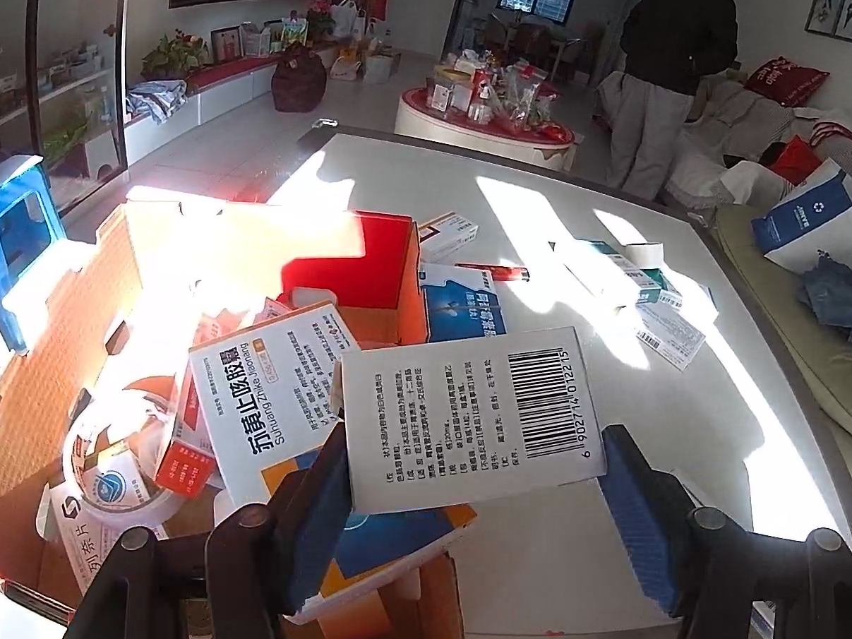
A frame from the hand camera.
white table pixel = (x=733, y=409)
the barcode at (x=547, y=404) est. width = 1.4 centimetres.
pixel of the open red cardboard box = (x=133, y=282)
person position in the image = (x=670, y=63)
